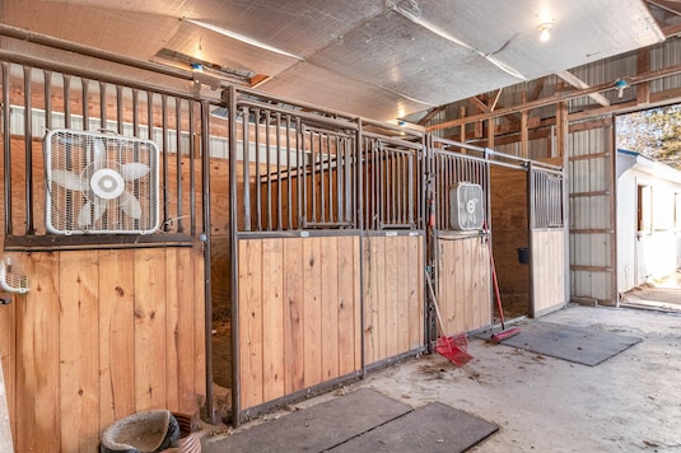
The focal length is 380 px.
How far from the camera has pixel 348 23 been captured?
291cm

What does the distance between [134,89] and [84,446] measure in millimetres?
1867

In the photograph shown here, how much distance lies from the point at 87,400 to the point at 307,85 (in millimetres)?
3402

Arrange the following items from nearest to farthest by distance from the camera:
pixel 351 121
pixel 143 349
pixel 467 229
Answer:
pixel 143 349
pixel 351 121
pixel 467 229

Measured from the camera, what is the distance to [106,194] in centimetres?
173

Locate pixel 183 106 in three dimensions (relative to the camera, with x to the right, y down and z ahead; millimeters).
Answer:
(-2094, -1598, 4871)

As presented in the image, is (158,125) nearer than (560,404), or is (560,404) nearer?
(560,404)

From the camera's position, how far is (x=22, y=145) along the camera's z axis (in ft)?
10.4

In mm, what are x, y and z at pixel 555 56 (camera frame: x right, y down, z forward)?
(2103, -1671, 3878)

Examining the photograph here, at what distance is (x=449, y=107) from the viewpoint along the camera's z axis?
26.4 feet

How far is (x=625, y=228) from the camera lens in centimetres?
722

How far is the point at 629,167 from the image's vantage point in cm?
706

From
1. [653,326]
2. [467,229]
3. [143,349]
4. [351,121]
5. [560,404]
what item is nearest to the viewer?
[143,349]

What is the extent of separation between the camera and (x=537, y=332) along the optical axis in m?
4.59

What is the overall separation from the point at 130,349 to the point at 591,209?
6888mm

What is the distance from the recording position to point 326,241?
113 inches

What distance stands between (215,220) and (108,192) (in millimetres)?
2654

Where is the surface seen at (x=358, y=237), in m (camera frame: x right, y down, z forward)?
(0.14, 0.09, 3.12)

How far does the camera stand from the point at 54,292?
5.57ft

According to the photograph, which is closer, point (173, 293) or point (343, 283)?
point (173, 293)

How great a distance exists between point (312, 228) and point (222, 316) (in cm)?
210

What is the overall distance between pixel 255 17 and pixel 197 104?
2.63 feet

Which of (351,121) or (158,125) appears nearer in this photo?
(351,121)
